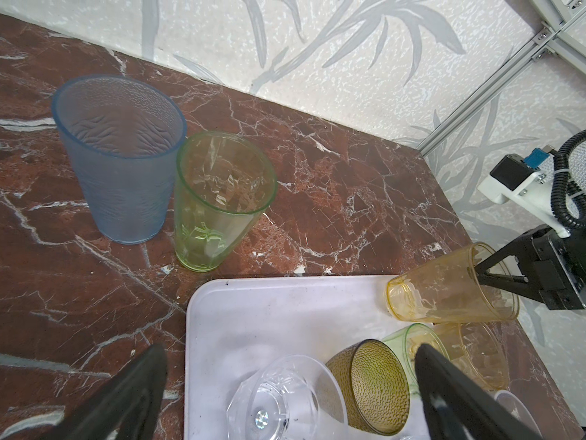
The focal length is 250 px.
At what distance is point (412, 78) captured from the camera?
0.630 m

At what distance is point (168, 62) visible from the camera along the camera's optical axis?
467mm

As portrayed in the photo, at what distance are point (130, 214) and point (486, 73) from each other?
890 millimetres

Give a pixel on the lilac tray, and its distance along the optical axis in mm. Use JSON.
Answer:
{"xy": [247, 316], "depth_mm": 289}

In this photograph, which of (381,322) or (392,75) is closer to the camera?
(381,322)

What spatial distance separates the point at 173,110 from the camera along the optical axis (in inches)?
8.32

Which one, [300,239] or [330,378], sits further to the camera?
[300,239]

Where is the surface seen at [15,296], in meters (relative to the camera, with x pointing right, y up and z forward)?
(-0.237, -0.061, 0.209)

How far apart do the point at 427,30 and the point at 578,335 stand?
703 mm

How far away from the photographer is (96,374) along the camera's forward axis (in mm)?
209

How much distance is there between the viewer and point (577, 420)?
0.524m

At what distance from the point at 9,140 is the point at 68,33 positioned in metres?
0.222

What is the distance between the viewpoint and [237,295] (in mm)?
294

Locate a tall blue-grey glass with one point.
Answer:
(122,160)

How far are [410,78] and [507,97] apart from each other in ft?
0.941

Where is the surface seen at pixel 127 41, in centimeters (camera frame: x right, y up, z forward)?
(-29.0, 29.1, 42.8)

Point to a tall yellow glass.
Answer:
(448, 285)

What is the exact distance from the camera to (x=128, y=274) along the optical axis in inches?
10.09

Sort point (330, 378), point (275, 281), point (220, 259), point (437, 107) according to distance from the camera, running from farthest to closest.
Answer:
point (437, 107)
point (275, 281)
point (220, 259)
point (330, 378)

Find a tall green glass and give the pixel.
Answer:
(217, 202)

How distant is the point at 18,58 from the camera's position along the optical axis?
31.8 cm
